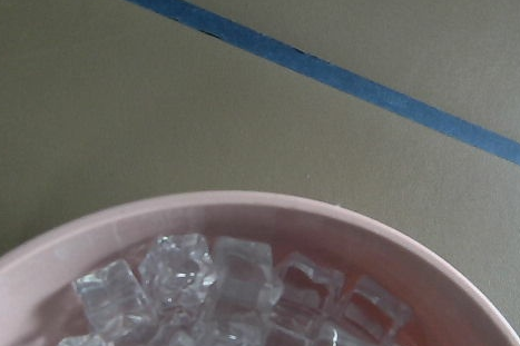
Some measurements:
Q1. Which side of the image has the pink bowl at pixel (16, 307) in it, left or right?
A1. left

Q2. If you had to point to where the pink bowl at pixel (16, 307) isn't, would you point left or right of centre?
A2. right

